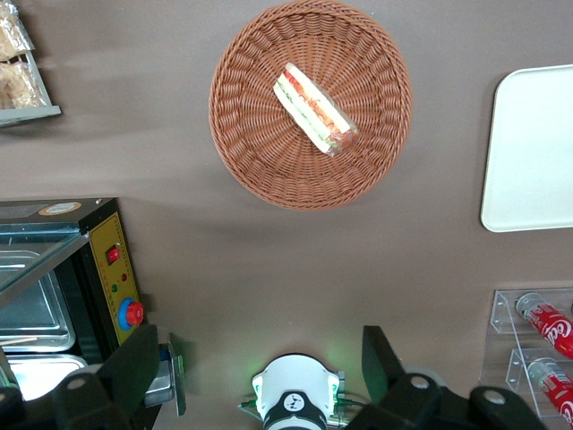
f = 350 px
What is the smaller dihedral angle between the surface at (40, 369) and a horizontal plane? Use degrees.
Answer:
1°
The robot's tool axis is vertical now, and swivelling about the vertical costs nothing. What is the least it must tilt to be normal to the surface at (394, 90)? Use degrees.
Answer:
64°
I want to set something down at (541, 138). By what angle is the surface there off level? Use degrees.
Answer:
0°
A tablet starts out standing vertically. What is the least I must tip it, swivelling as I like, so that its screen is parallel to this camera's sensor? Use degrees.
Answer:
69°
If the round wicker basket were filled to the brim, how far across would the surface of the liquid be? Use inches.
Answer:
11 inches
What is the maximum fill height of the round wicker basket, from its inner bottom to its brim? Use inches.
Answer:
2 inches
